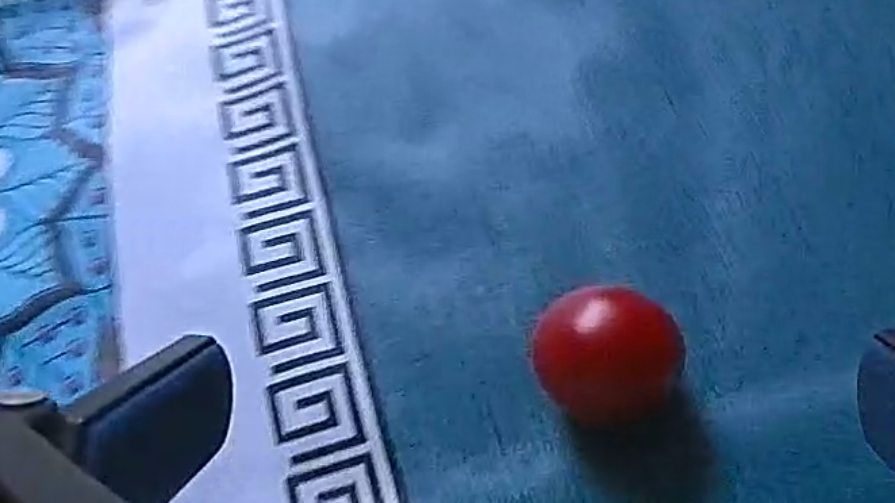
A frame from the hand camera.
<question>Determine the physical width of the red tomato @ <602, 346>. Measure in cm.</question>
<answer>3.4 centimetres</answer>
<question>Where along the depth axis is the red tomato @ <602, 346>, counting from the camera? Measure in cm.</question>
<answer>21.5 centimetres</answer>
